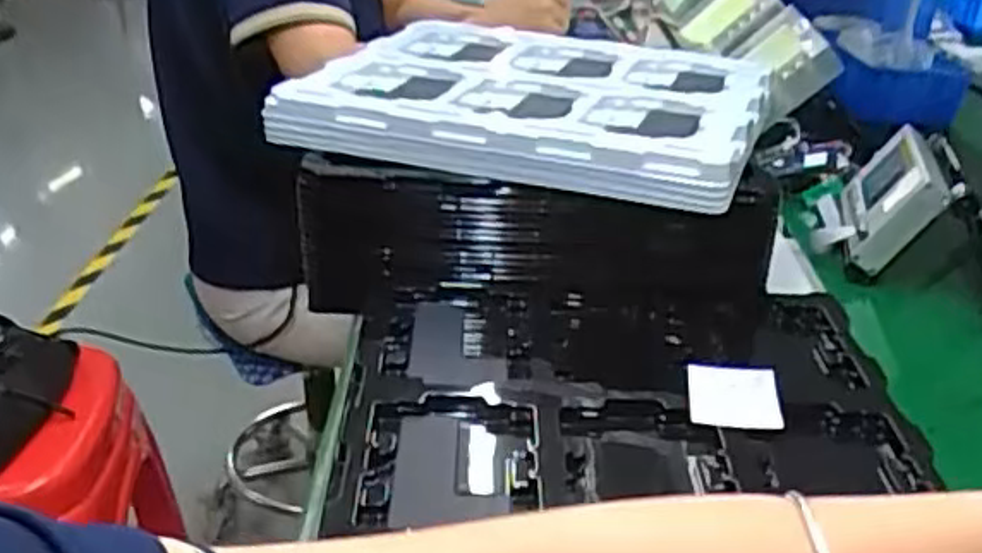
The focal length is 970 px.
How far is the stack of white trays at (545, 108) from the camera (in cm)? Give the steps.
Endpoints: (274, 85), (749, 162)
True size ≈ 38.0 cm
Size in the image = √((749 - 274)² + (162 - 85)²) = 481 px
Distance from the camera = focal length · true size / size in the image = 970 · 38.0 / 481 = 76.6 cm
